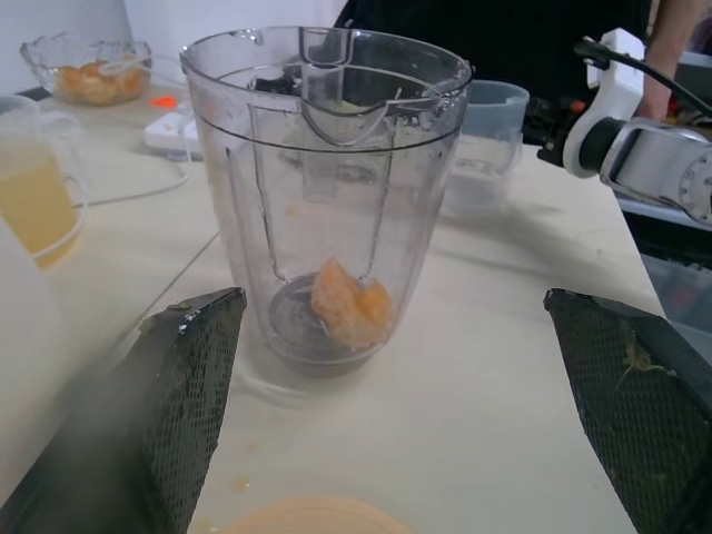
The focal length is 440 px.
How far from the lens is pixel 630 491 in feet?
0.23

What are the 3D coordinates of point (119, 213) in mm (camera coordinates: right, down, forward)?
(-218, -53, 406)

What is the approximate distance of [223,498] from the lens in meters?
0.21

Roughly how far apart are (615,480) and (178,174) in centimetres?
48.3

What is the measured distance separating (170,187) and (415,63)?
0.31 meters

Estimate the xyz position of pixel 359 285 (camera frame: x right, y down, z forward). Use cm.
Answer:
(0.3, 0.8, 22.0)

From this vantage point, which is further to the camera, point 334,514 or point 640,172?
point 640,172

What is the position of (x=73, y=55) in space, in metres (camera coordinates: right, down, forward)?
(-0.410, -0.315, 0.638)

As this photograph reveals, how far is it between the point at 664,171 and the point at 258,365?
1.054 ft

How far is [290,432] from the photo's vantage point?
0.803ft

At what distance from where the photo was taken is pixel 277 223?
0.19 metres

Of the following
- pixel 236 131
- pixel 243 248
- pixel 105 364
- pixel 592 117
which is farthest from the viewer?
pixel 592 117

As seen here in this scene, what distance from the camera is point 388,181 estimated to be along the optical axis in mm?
180

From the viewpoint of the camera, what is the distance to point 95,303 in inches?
12.39

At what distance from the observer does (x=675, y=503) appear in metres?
0.06

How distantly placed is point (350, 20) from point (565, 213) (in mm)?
455

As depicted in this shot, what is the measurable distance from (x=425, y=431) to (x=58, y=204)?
12.96 inches

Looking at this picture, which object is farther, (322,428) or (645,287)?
(645,287)

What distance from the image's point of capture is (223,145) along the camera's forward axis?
17.5 cm

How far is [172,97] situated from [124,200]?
310 millimetres

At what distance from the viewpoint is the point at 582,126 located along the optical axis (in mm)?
370

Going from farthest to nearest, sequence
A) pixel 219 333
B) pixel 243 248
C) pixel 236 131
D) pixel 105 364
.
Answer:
pixel 105 364
pixel 243 248
pixel 236 131
pixel 219 333
